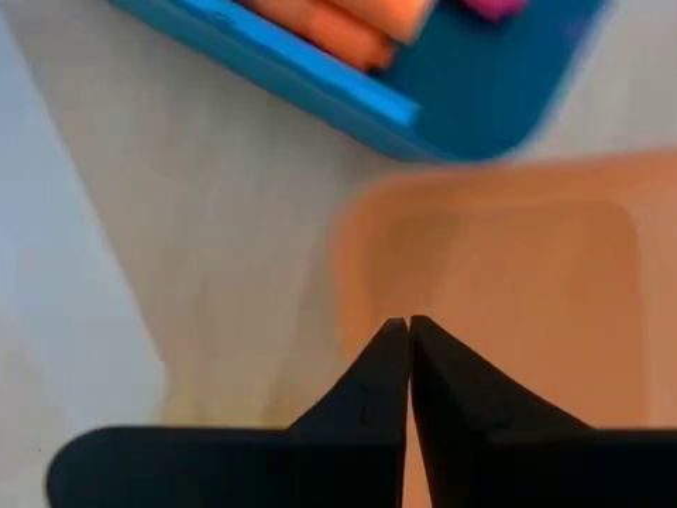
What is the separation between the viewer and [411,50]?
0.164 meters

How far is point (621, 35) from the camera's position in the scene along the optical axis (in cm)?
16.4

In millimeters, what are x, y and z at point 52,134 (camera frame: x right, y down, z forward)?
(-102, -42, 167)

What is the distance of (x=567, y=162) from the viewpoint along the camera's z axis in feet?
0.549

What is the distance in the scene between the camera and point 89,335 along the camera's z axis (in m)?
0.171

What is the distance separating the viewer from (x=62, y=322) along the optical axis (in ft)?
0.560

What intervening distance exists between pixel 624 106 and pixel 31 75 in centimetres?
21.6

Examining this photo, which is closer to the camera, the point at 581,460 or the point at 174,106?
the point at 581,460

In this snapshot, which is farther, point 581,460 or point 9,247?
point 9,247

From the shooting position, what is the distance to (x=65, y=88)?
0.166 m

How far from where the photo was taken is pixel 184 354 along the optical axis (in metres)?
0.172

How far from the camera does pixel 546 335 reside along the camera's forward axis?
17.1 centimetres

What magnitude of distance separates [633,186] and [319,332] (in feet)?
0.430

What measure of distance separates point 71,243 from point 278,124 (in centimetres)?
8.7

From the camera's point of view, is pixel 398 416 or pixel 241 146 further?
pixel 241 146

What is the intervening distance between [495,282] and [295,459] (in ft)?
0.487

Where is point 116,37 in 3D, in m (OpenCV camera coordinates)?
(-0.079, -0.077, 0.165)

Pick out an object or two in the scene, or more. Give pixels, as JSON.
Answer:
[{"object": "clear bin", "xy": [512, 282]}]
